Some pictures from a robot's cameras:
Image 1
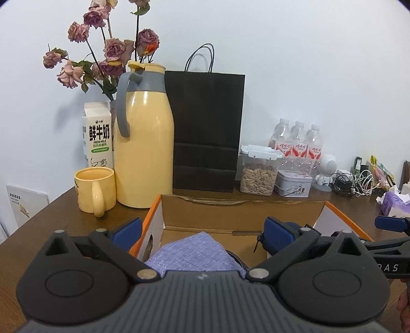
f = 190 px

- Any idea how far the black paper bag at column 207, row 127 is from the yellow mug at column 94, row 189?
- Somewhere around 319 millimeters.
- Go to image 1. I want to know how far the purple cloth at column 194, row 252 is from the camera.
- Estimated at 205 millimeters.
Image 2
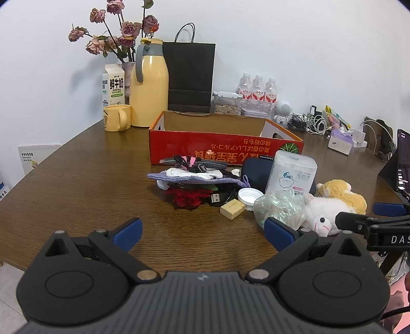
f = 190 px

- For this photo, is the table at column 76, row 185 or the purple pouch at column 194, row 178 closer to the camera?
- The purple pouch is closer.
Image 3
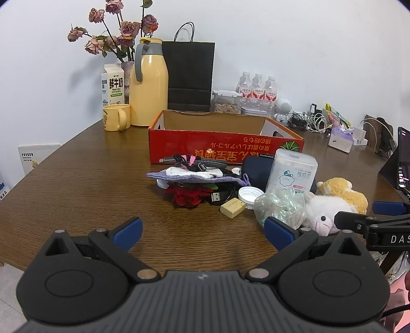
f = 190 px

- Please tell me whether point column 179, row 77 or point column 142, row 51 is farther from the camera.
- Point column 179, row 77, it's more distant.
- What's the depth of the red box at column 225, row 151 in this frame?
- The camera is 368 millimeters from the red box at column 225, row 151.
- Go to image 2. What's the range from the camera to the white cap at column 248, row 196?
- Estimated at 273 millimeters.
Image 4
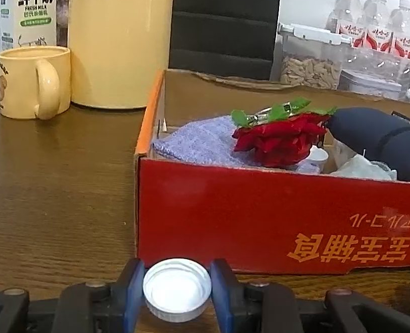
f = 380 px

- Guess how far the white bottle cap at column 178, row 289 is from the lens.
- 130 millimeters.
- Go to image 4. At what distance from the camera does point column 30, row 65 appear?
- I'd say 380 millimeters.
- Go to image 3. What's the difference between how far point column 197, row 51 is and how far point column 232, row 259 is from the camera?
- Estimated 450 millimeters.
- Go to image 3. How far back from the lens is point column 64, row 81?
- 707 millimeters, roughly.
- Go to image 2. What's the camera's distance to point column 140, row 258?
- Around 181 millimeters.
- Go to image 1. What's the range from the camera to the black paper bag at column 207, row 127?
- Roughly 499 millimeters from the viewpoint.
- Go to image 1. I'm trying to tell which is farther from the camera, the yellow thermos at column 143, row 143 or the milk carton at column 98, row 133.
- The milk carton is further away.
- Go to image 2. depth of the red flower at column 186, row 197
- The depth is 248 millimeters.
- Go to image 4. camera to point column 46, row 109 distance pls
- I'd estimate 377 millimeters.
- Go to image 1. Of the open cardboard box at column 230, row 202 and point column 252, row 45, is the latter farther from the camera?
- Yes
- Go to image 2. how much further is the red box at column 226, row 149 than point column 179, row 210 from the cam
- Roughly 107 millimeters.
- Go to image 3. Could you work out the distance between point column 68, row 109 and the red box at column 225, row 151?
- Just about 895 millimeters.
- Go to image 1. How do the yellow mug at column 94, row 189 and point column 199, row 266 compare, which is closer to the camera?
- The closer one is point column 199, row 266.
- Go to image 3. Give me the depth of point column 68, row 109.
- Point column 68, row 109 sits about 775 millimeters away.
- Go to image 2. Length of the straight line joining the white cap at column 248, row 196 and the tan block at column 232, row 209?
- Roughly 37 millimeters.
